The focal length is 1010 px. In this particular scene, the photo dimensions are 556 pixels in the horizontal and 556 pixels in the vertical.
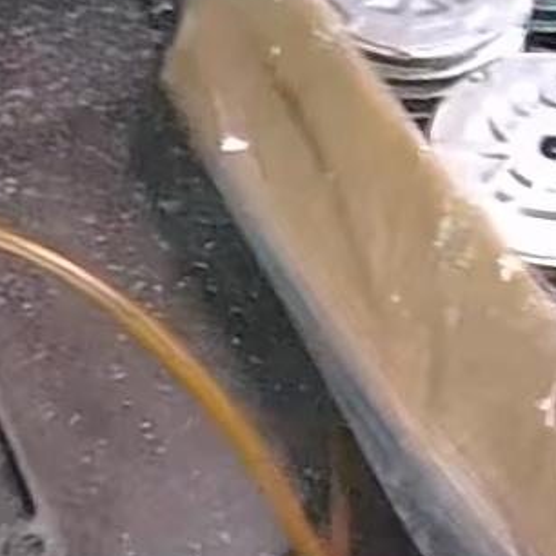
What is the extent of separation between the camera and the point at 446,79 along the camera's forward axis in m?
0.58

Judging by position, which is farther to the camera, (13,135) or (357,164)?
(13,135)

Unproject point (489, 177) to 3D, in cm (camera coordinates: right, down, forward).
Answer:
(11.6, -5.6, 54.8)

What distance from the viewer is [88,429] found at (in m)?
0.70

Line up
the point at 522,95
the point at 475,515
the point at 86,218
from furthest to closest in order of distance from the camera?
the point at 86,218, the point at 522,95, the point at 475,515

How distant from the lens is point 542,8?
1.896ft

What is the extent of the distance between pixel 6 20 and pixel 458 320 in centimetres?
51.3

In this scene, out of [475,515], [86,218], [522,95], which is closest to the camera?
[475,515]

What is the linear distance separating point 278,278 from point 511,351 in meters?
0.16

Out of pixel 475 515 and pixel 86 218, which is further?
pixel 86 218

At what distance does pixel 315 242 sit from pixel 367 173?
57 millimetres

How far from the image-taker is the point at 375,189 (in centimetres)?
52.0

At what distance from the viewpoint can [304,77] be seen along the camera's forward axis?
0.55 m

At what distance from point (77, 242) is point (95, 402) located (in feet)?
0.39

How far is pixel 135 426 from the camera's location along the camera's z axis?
69.5 cm

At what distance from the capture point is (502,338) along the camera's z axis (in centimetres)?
47.5

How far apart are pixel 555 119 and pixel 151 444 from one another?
33.3cm

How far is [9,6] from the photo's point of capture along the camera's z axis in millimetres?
839

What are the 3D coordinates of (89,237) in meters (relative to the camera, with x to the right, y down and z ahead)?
(-0.135, -0.030, 0.748)

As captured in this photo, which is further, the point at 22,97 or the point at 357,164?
the point at 22,97

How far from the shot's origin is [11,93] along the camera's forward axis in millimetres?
810

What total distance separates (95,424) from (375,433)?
0.23 m

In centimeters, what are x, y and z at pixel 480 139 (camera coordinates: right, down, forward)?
(11.4, -7.8, 55.7)
